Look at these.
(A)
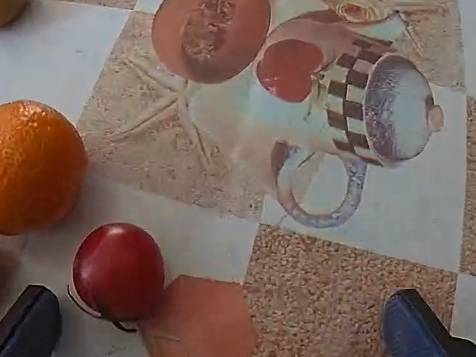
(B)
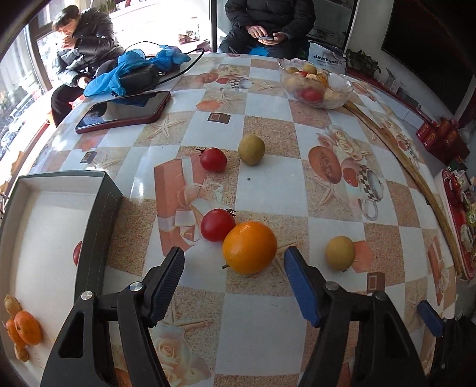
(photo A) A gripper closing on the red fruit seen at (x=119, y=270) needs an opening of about 1 inch.
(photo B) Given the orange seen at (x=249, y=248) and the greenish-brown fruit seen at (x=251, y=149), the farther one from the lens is the greenish-brown fruit.
